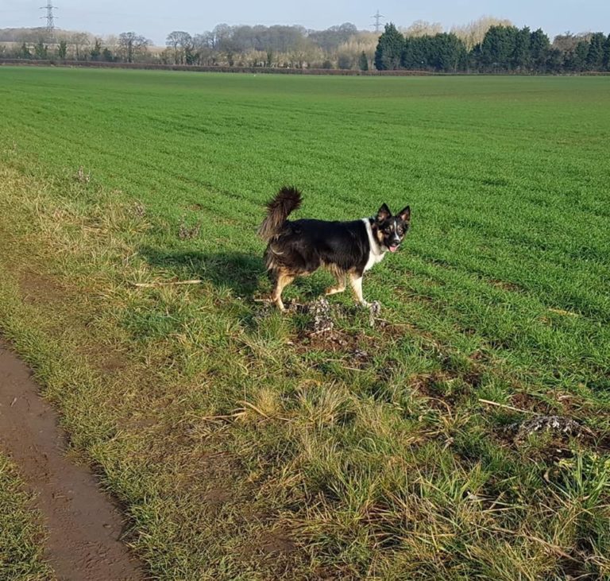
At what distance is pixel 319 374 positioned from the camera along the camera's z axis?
4.92 meters

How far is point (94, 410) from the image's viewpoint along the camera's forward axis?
429 cm

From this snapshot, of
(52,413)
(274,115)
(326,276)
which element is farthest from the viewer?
(274,115)

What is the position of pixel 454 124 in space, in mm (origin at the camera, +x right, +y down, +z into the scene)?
(7519, -8336, 29812)

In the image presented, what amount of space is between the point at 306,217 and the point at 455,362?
6176 millimetres

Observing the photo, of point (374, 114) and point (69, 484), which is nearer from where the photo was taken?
point (69, 484)

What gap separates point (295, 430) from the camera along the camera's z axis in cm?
405

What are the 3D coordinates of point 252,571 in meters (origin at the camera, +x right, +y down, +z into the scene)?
(-0.26, 1.38, 2.92)

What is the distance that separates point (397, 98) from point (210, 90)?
19.3m

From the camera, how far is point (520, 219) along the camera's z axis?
10.7m

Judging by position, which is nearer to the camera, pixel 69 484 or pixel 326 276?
pixel 69 484

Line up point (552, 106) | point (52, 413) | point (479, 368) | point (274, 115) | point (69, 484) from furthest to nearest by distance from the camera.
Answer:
point (552, 106) → point (274, 115) → point (479, 368) → point (52, 413) → point (69, 484)

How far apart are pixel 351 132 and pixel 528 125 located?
970 centimetres

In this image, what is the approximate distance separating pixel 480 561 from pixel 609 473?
1.12 m

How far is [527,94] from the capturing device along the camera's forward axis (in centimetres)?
5775

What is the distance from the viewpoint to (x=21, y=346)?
5203 millimetres

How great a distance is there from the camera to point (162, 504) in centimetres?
335

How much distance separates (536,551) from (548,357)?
8.52 feet

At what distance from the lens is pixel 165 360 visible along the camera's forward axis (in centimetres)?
514

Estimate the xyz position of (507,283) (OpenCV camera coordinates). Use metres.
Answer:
(2.54, -0.09, 7.42)

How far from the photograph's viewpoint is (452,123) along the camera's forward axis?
99.2 ft

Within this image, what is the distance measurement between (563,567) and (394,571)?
0.84 metres

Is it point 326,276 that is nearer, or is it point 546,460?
point 546,460
